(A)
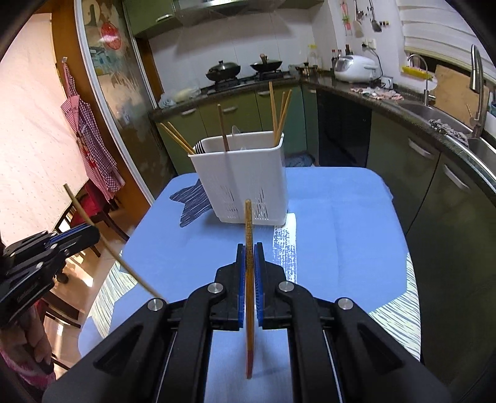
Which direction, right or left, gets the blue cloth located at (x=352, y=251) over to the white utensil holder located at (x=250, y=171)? left
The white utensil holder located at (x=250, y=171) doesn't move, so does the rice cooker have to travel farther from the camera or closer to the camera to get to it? closer
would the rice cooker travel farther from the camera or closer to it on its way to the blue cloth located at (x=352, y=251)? closer
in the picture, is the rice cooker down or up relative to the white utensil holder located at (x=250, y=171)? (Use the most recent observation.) up
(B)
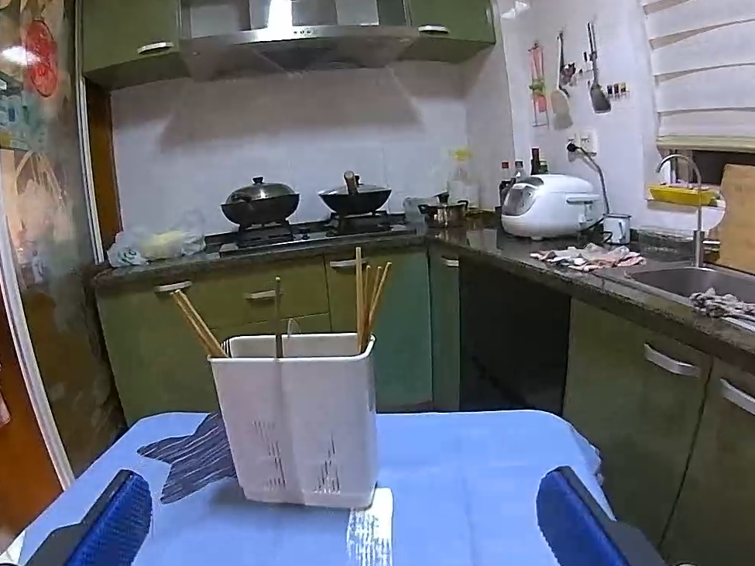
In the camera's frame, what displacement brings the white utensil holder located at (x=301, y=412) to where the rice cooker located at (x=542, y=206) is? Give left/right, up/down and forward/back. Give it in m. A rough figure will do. 0.68 to the right / 0.50 up / 0.96 forward
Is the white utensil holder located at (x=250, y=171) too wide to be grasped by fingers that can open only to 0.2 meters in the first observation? No
